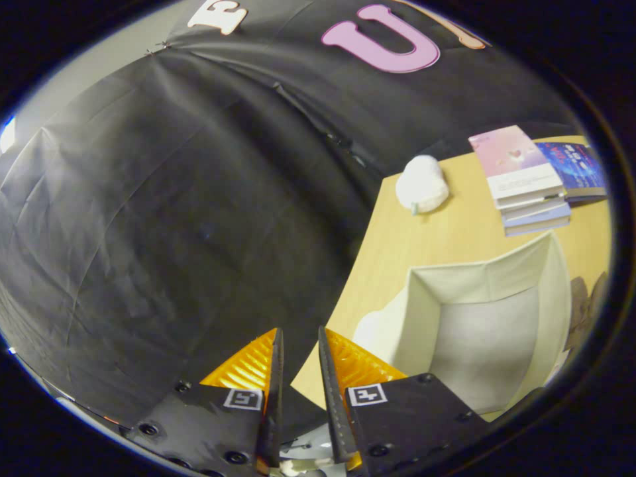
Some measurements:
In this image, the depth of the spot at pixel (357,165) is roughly 84.6cm.
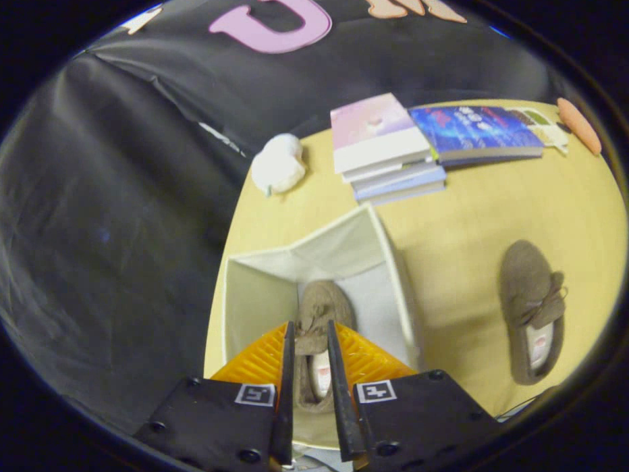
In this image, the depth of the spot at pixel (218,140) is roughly 73.3cm.
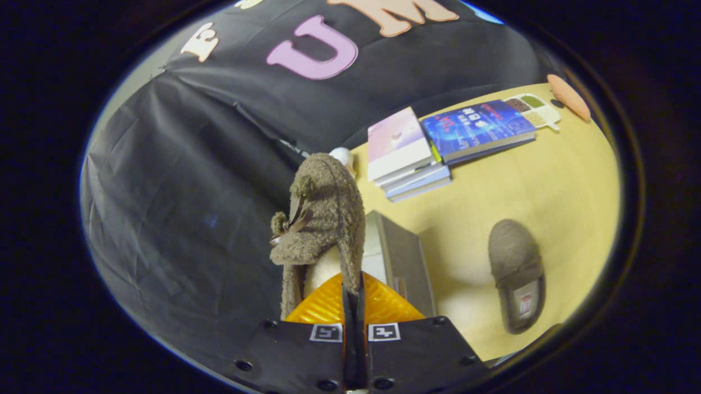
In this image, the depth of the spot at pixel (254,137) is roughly 76.6cm.
